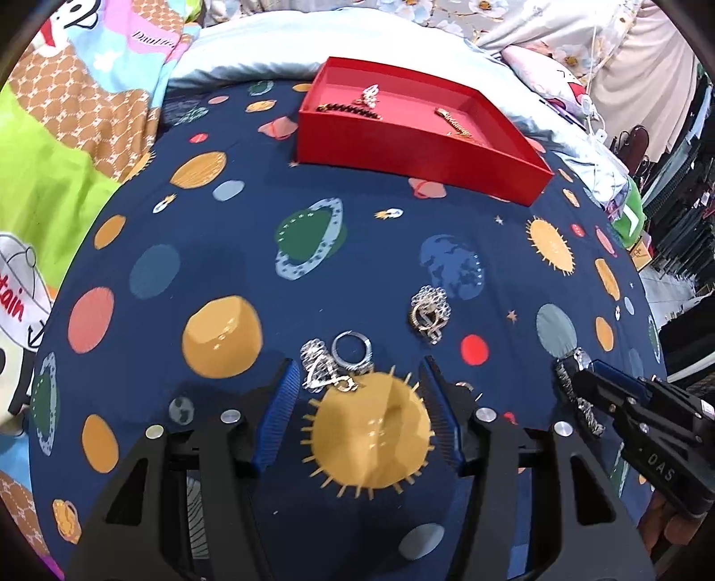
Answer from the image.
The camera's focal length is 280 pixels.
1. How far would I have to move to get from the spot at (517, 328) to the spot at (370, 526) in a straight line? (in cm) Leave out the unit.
15.5
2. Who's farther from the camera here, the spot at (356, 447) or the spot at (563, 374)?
spot at (563, 374)
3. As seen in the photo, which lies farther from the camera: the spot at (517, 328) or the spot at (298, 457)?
spot at (517, 328)
